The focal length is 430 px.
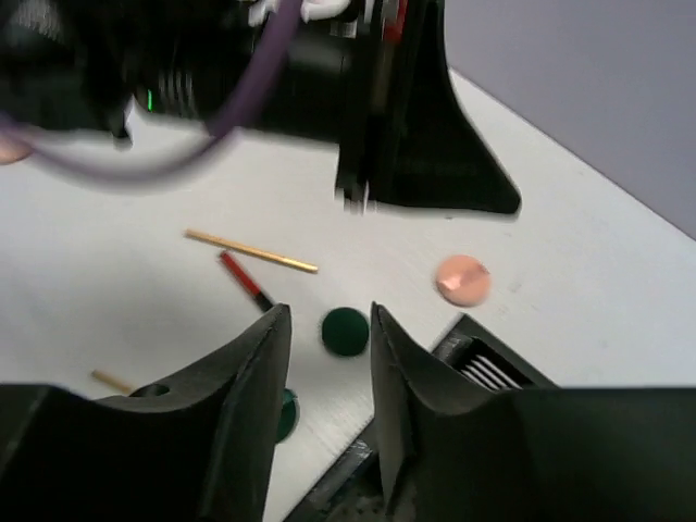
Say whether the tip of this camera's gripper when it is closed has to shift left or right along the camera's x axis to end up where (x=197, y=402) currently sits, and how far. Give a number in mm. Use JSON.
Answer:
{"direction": "left", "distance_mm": 17}

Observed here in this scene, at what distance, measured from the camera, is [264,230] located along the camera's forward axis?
0.483 m

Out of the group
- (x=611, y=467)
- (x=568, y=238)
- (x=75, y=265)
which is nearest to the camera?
(x=611, y=467)

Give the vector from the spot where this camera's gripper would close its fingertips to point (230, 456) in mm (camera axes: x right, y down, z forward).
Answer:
(-13, 15, -79)

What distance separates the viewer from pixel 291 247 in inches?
18.71

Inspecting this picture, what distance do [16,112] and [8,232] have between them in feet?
1.121

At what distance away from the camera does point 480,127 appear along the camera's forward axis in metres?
0.592

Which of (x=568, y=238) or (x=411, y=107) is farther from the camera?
(x=568, y=238)

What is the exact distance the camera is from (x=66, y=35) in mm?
175

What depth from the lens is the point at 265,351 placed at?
101 millimetres

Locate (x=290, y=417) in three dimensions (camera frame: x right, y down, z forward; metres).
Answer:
(-0.052, 0.135, 0.385)

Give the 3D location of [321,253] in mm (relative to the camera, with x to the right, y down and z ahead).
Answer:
(-30, -15, 474)

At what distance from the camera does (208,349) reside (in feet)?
1.353

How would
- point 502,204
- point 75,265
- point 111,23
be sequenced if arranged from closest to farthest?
point 111,23, point 502,204, point 75,265

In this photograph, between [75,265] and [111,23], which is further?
[75,265]

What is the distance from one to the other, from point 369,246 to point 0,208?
0.414 m

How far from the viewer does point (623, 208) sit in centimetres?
54.2

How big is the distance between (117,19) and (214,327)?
30.1 centimetres

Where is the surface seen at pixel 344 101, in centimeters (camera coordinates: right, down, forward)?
(-0.2, -7.2, 18.6)

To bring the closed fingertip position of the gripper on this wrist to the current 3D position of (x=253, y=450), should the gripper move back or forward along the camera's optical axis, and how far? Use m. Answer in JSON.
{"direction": "back", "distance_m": 0.062}

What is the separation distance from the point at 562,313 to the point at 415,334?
0.168 metres

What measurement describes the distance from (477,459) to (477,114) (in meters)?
0.636

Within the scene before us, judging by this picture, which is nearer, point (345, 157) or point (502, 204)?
point (345, 157)

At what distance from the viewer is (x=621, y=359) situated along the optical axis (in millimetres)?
442

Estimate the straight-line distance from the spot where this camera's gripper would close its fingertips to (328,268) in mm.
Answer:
318

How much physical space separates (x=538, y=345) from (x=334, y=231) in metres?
0.252

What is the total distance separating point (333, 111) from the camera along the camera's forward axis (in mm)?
189
